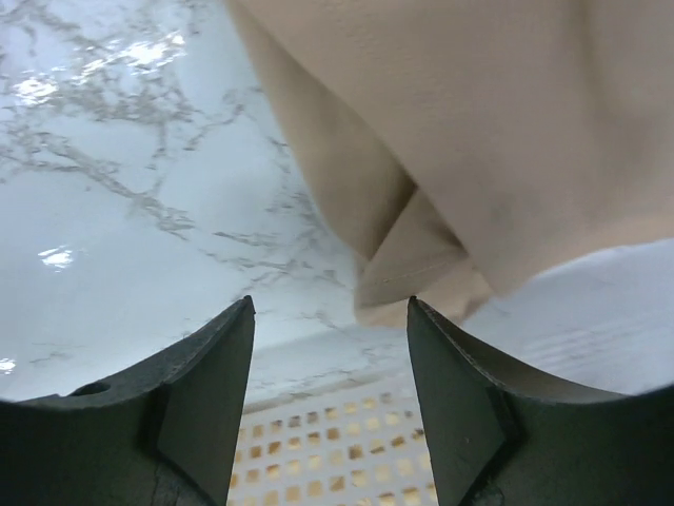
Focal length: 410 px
From the lens, the spot at pixel (396, 383) is about 23.3 centimetres away.
Of the spot at pixel (118, 49) and the spot at pixel (387, 487), the lower depth value goes to the spot at pixel (118, 49).
Comparing how far the spot at pixel (40, 81) and the spot at pixel (474, 266) are from the camera, the farther is the spot at pixel (474, 266).
Measured from the camera, the spot at pixel (258, 99) is 13.9 centimetres away.
